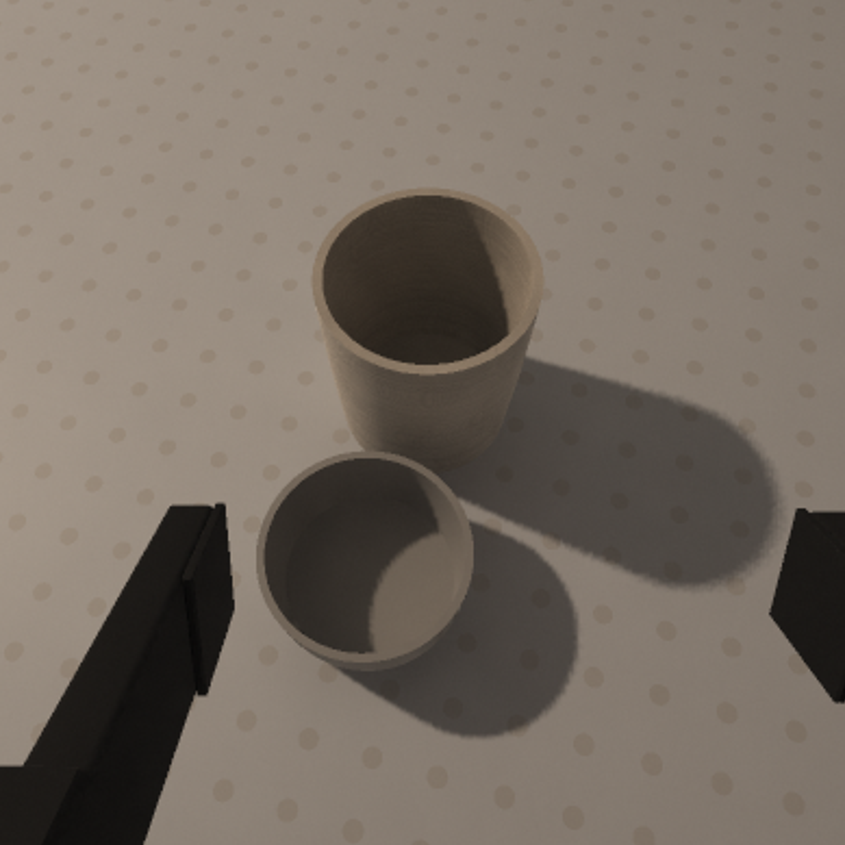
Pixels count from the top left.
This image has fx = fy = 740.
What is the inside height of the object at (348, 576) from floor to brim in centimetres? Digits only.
3.2

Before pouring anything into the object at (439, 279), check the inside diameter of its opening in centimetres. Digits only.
6.8

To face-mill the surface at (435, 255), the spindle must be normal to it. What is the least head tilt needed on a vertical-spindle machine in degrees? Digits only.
88

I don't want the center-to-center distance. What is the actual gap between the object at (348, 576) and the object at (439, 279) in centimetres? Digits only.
0.7

